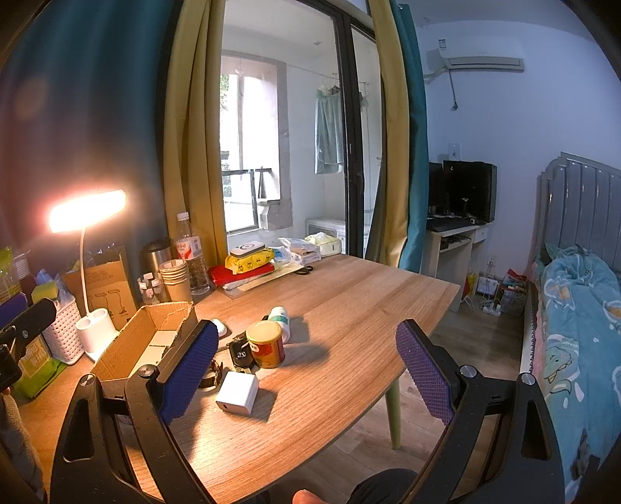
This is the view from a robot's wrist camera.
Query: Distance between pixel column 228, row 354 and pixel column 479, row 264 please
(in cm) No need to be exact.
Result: 202 cm
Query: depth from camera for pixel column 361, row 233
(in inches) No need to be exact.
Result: 53 in
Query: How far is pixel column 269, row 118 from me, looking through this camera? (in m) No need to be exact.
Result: 1.96 m
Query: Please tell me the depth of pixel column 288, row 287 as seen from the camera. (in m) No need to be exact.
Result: 0.63 m
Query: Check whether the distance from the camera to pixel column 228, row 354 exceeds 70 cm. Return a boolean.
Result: false
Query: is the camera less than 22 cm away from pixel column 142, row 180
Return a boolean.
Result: false
